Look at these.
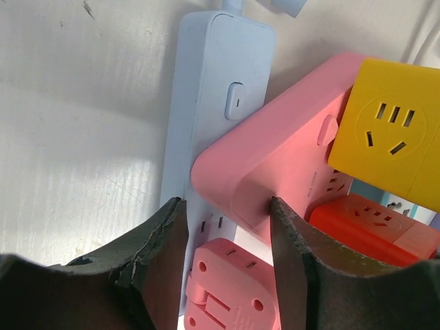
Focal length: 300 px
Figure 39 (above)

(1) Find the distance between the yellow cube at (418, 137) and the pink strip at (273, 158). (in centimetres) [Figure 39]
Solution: 6 cm
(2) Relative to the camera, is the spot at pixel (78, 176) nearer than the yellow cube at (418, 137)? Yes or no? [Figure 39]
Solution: no
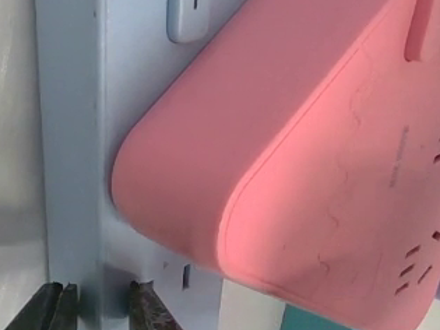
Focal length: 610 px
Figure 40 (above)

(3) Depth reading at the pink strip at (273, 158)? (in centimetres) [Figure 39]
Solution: 14 cm
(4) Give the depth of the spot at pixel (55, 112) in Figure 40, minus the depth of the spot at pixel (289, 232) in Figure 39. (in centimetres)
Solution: 4 cm
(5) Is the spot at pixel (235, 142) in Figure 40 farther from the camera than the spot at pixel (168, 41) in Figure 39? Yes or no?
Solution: no
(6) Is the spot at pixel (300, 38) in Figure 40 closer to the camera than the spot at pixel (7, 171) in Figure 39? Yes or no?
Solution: yes
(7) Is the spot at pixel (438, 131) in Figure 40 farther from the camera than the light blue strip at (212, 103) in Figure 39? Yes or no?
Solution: yes
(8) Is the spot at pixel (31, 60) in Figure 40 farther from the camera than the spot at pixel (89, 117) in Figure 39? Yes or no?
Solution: no
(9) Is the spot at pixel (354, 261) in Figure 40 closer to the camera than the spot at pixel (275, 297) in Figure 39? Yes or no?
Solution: no
